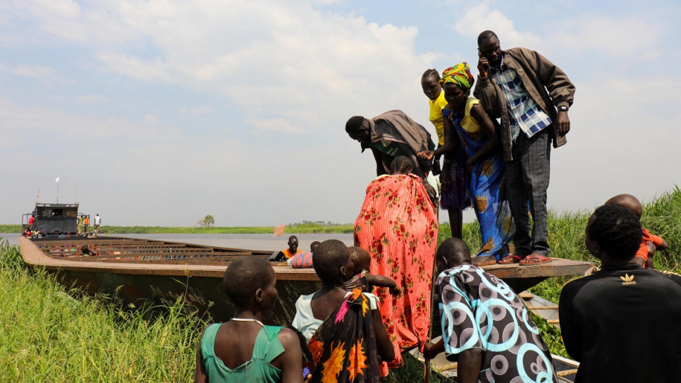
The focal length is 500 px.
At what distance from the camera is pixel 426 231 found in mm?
3100

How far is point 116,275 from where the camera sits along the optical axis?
4.73m

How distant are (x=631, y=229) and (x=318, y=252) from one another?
1202mm

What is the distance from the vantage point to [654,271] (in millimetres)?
1769

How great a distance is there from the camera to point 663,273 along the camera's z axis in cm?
186

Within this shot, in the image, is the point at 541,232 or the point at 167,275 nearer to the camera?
the point at 541,232

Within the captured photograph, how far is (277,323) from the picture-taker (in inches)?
146

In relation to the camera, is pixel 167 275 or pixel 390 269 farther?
pixel 167 275

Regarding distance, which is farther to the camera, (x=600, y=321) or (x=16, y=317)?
(x=16, y=317)

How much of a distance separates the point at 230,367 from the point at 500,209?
2.36 metres

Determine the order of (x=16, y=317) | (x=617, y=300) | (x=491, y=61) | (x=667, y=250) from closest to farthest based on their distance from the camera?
(x=617, y=300), (x=491, y=61), (x=16, y=317), (x=667, y=250)

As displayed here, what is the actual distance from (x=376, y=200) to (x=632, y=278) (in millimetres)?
1638

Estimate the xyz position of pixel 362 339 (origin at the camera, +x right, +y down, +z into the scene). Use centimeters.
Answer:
(9, 62, 211)

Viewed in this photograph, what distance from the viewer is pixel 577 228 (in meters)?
9.02

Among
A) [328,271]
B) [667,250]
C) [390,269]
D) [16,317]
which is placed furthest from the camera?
[667,250]

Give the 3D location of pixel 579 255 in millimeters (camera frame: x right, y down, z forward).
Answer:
(3988, 1069, 8391)

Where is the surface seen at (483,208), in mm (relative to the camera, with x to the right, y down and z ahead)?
(1019, 120, 3578)

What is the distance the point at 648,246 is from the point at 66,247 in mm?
10449

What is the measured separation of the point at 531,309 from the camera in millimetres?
5414

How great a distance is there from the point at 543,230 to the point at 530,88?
0.96 metres

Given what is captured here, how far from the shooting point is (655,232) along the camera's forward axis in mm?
8391

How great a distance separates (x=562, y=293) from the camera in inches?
75.0

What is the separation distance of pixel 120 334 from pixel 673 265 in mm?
7934
